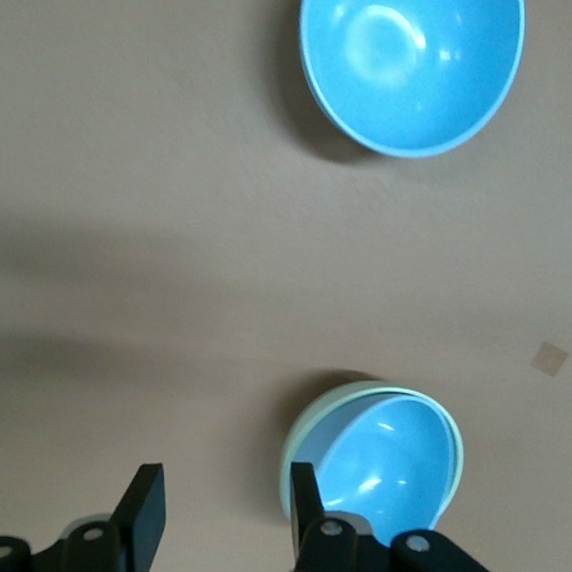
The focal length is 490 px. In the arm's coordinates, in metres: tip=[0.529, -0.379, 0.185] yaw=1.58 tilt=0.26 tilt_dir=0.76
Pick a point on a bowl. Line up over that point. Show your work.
Bowl: at (411, 75)
Where the gripper would land: (194, 321)
Offset right in the picture ≈ 0.149 m
Offset up in the picture ≈ 0.162 m
Picture right, in the arm's axes = (cos(yaw), sin(yaw)) = (cos(1.58), sin(1.58)) = (-0.009, 1.000)
Picture up, in the arm's axes = (-sin(yaw), cos(yaw)) = (-1.000, -0.009)
Move = offset right × picture right + offset up × picture up = 0.149 × (-0.009, 1.000) + 0.162 × (-1.000, -0.009) = (-0.163, 0.148) m
Goal = tip + move = (0.529, -0.379) + (-0.163, 0.148) = (0.366, -0.231) m
Distance to move = √((-0.163)² + 0.148²) = 0.220 m
Lined up already (within 0.02 m)? 0.220 ≥ 0.02, so no
